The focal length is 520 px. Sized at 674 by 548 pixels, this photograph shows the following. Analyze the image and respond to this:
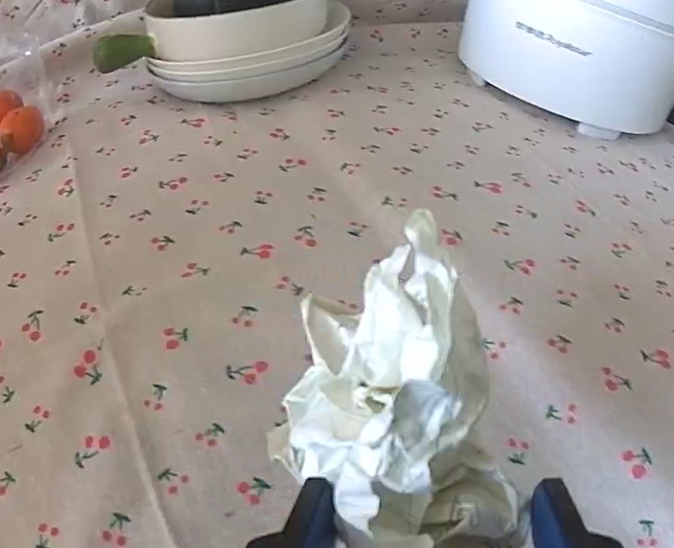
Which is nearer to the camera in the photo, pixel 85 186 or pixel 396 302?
pixel 396 302

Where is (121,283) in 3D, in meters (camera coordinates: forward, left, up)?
(0.256, 0.112, -0.001)

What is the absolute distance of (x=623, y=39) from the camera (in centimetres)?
33.6

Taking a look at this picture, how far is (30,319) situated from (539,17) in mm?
402

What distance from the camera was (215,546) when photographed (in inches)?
6.60

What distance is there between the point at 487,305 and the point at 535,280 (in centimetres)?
3.6

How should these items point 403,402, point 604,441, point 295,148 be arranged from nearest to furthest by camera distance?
1. point 403,402
2. point 604,441
3. point 295,148

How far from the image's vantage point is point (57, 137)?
360 mm

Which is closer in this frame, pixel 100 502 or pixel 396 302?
pixel 396 302

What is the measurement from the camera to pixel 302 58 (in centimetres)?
36.8

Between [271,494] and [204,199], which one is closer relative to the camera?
[271,494]

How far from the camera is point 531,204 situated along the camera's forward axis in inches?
12.31

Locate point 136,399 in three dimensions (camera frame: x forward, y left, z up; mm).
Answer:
(210, 88, -50)

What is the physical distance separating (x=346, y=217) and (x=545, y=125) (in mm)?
218

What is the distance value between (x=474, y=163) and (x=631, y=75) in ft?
0.550

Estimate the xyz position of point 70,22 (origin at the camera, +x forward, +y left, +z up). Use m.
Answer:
(0.411, 0.262, 0.247)

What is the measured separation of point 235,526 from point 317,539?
0.097m

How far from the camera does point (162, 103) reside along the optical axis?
39.1 centimetres

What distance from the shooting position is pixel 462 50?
1.494 ft

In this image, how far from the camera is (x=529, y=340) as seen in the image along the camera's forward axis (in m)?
0.230

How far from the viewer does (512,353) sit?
0.231 m

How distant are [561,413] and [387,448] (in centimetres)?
14.7

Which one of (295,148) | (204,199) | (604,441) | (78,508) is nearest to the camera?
(78,508)
